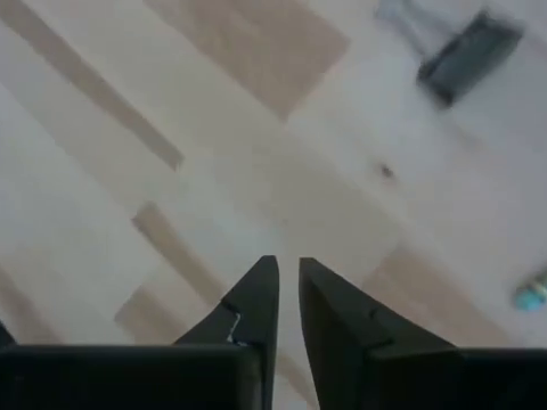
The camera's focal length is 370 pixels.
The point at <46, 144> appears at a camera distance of 19.5 cm.
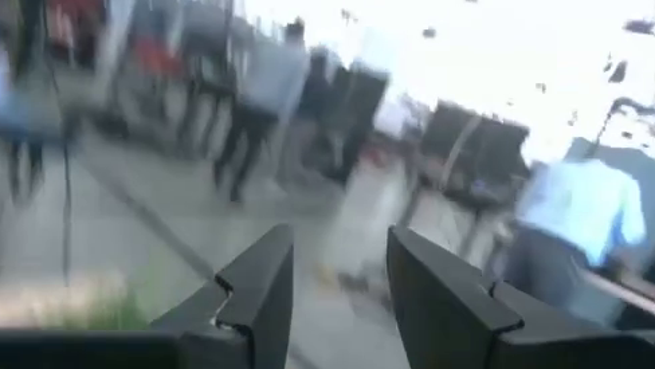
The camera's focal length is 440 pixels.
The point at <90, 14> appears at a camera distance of 404.3 cm.
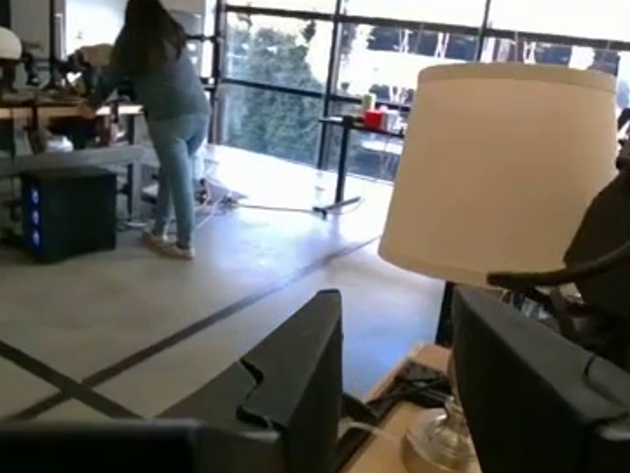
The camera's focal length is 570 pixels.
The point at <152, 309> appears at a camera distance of 286.3 cm.
